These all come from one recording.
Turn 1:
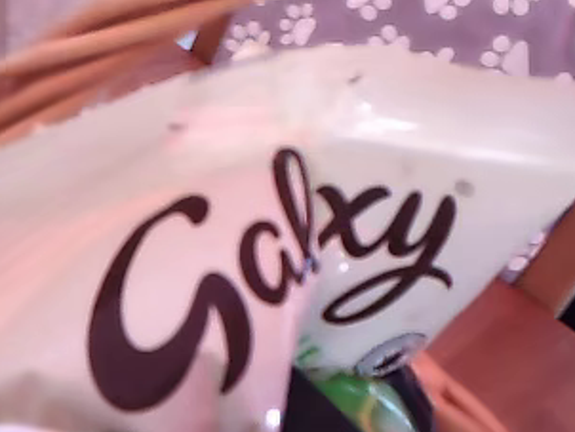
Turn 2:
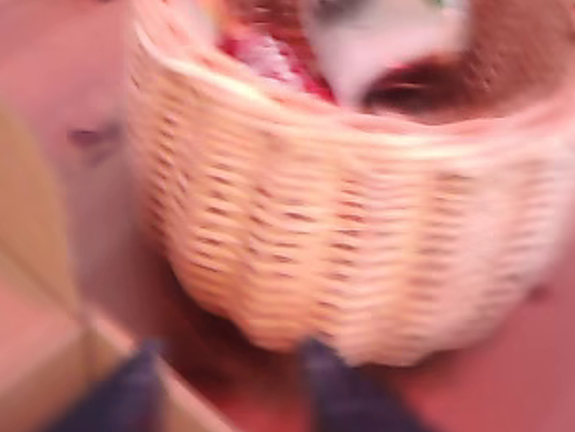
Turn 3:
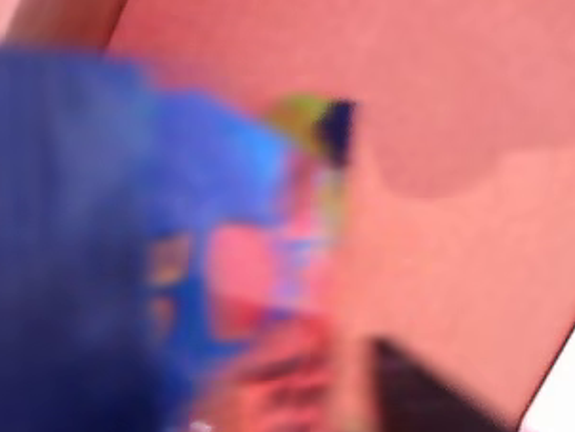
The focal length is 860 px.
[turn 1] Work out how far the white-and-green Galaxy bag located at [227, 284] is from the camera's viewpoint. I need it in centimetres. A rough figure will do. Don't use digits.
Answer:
nine centimetres
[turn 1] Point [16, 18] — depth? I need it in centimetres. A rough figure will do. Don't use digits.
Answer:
forty-two centimetres
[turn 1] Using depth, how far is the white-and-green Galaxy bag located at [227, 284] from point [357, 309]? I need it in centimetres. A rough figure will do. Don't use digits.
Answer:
three centimetres
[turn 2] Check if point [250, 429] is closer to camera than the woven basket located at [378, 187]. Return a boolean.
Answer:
false
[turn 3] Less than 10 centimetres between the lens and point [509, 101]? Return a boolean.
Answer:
false
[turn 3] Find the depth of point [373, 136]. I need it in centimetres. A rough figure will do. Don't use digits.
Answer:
eighteen centimetres
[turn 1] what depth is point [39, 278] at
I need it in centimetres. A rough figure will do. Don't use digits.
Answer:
nine centimetres
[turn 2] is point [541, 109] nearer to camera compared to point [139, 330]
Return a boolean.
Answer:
true
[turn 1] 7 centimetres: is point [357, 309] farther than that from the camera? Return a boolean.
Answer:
true
